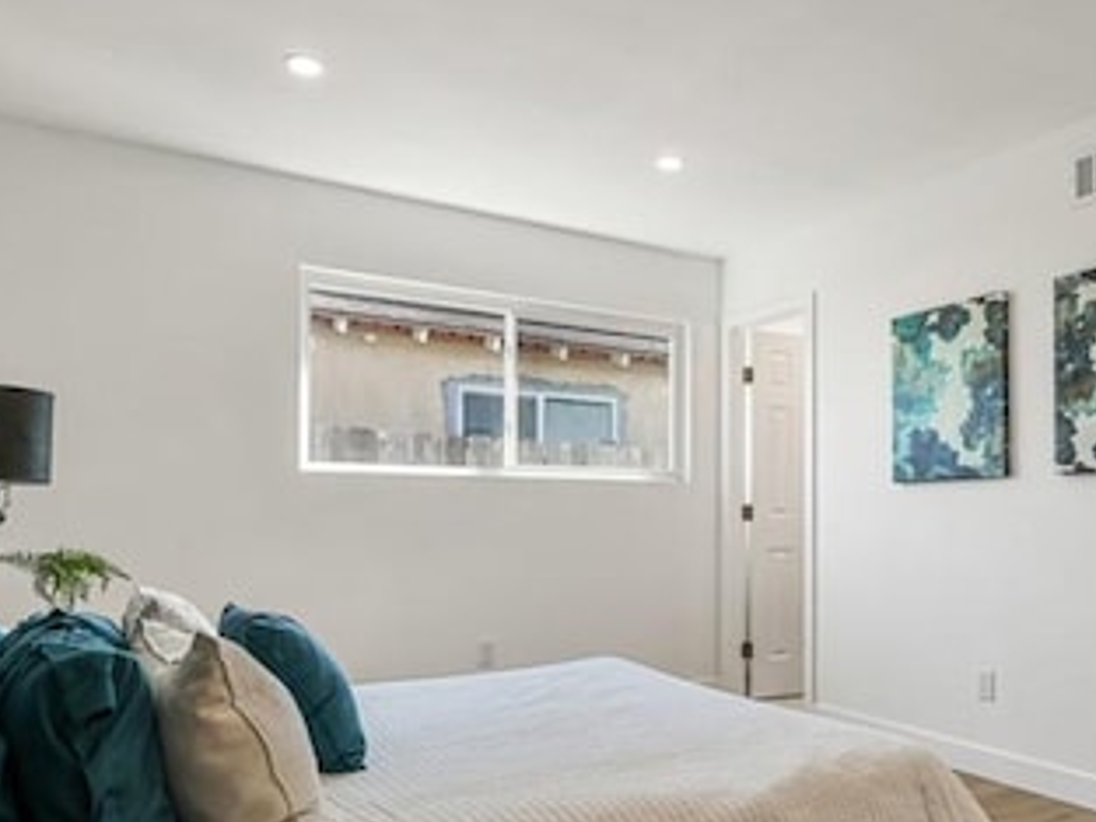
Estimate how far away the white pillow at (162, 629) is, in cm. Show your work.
Edge pixels: (120, 625), (213, 625)
Real span ≈ 20.4 cm
Span in the image = 213 - 120 = 93 px
Focal length ≈ 940 px
Depth = focal length × real span / span in the image = 940 × 20.4 / 93 = 206.2 cm
